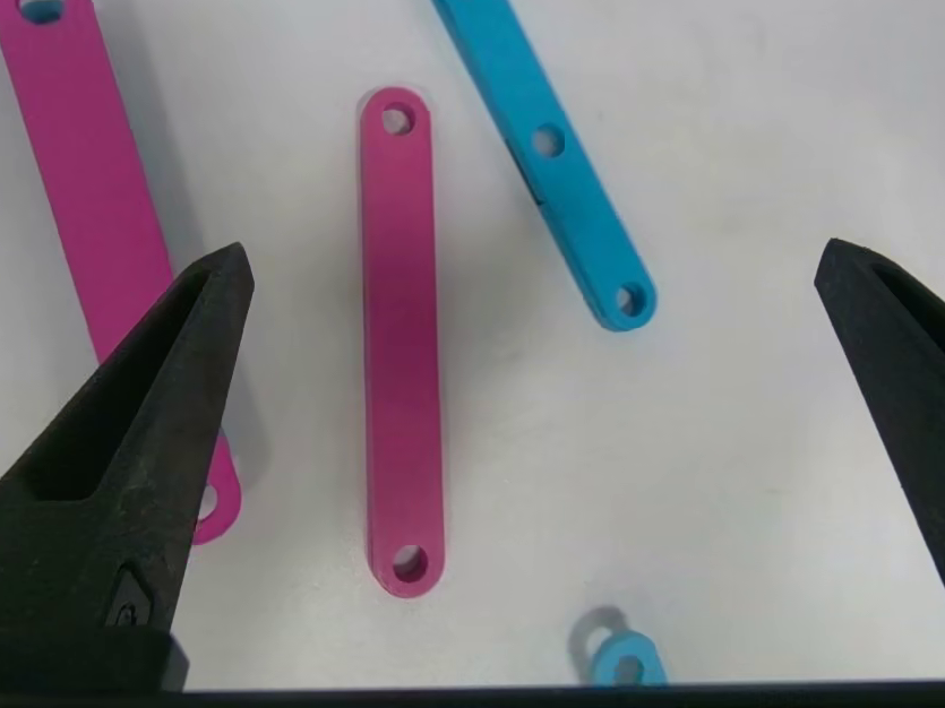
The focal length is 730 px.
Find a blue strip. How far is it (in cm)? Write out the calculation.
Pixel: (474, 8)
Endpoints: (512, 154), (569, 124)
Apparent size = √((569 - 512)² + (154 - 124)²) = 64 px
Physical size ≈ 1.8 cm
Depth = focal length × physical size / apparent size = 730 × 1.8 / 64 = 20.5 cm
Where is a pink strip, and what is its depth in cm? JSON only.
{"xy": [62, 76], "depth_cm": 15.7}
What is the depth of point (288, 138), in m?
0.182
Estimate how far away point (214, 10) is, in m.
0.179
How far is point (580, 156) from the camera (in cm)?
20.1
